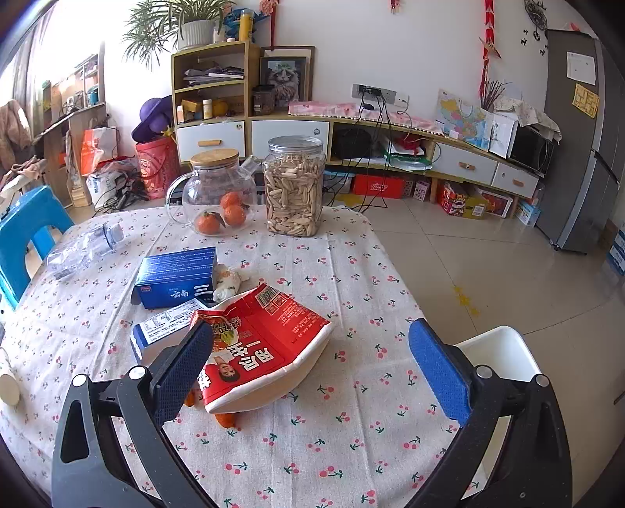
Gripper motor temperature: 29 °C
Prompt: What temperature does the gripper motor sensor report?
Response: The gripper motor sensor reports a temperature of 29 °C.

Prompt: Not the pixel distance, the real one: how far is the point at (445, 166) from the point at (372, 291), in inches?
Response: about 44.6 inches

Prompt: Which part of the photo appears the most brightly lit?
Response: The window area at the upper left appears the brightest and looks washed out.

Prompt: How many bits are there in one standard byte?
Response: There are eight bits in one standard byte.

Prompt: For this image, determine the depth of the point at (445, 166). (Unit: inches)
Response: about 43.0 inches

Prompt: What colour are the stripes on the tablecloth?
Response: The tablecloth is not striped; it is white with a pattern of small red flowers or cherries.

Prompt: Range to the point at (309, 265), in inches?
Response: about 13.4 inches

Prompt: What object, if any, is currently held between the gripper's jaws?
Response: The gripper's jaws are open and do not appear to be holding any object.

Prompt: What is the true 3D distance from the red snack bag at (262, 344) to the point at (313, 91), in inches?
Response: about 52.9 inches

